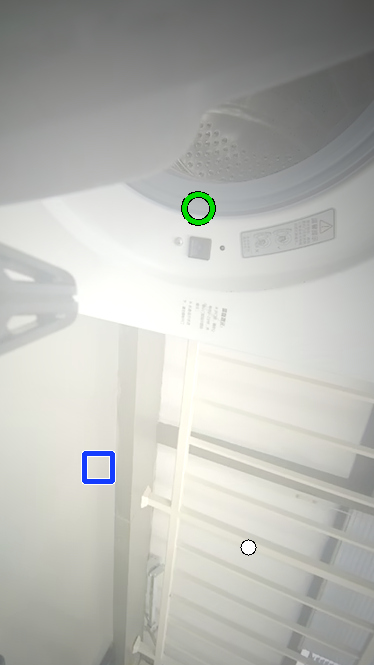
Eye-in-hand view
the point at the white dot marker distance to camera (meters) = 1.54
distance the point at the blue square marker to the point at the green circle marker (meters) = 1.24
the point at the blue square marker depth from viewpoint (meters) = 1.47
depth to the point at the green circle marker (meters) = 0.40
